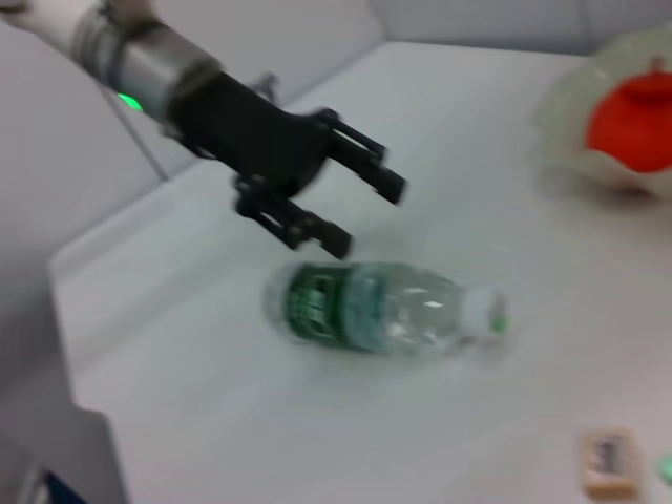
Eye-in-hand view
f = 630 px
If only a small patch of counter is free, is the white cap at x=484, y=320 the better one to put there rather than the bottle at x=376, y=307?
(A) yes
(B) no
(A)
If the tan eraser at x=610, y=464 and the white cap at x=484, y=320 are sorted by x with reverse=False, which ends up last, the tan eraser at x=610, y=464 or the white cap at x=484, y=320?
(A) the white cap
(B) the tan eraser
(B)
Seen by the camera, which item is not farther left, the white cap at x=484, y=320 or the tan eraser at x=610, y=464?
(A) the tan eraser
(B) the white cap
(A)
